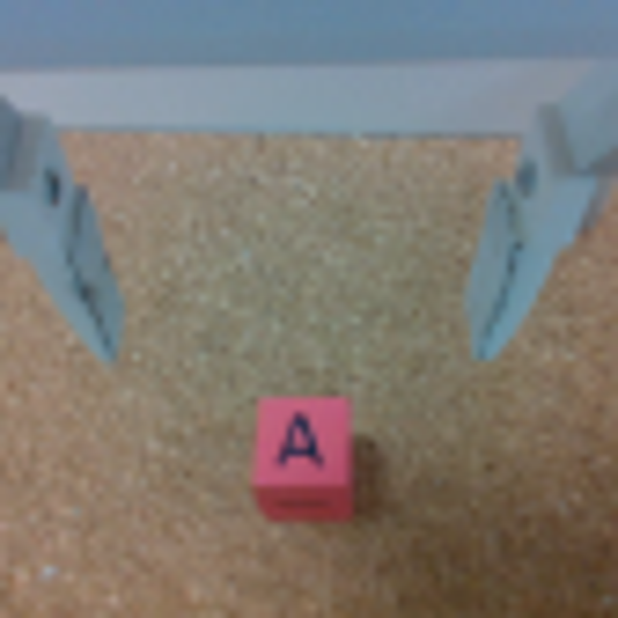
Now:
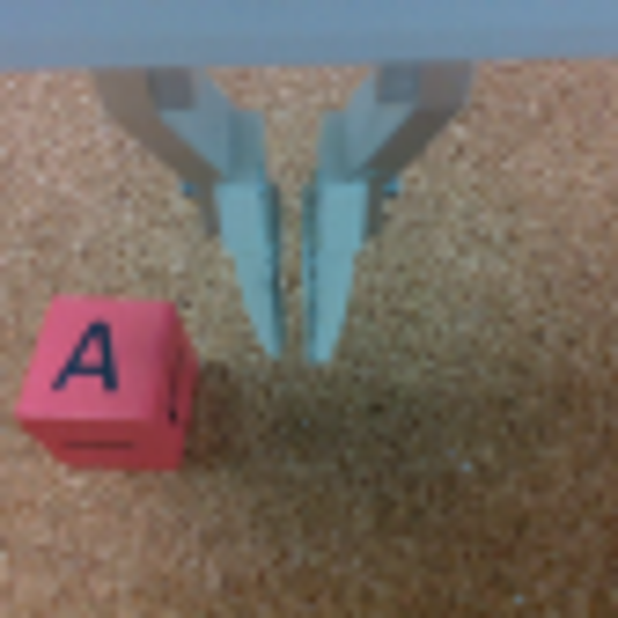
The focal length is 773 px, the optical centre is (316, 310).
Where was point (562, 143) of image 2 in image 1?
[602, 256]
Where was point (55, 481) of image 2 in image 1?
[261, 531]
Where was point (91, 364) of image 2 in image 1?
[301, 446]
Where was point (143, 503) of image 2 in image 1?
[330, 546]
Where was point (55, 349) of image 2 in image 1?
[270, 437]
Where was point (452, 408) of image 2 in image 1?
[545, 465]
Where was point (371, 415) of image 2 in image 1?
[486, 472]
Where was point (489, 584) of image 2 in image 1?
[588, 592]
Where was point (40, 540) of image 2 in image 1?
[259, 574]
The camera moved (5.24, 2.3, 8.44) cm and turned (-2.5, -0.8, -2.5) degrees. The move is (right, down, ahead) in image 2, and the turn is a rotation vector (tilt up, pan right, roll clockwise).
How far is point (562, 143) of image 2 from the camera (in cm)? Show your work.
Match in image 1: (602, 256)
Lens distortion: small
With the camera's turn undone = (602, 256) rotated by (2.5, 0.8, 2.5) degrees = (618, 235)
Disparity in y = 235 - 143 = 92 px
Pixels from centre = 235 - 310 = -75 px
Depth = (focal length × move down - pixels from centre × move ahead) / disparity = (773 × 2.3 - (-75) × 8.44) / 92 = (1777.9 - (-633)) / 92 = 2410.9 / 92 = 26.2 cm
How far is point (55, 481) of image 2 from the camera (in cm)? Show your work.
Match in image 1: (261, 531)
Lens distortion: small
With the camera's turn undone = (261, 531) rotated by (2.5, 0.8, 2.5) degrees = (264, 492)
Disparity in x = 264 - 55 = 209 px
Pixels from centre = 264 - 316 = -52 px
Depth = (focal length × move right - pixels from centre × move ahead) / disparity = (773 × 5.24 - (-52) × 8.44) / 209 = (4050.52 - (-438.88)) / 209 = 4489.4 / 209 = 21.5 cm
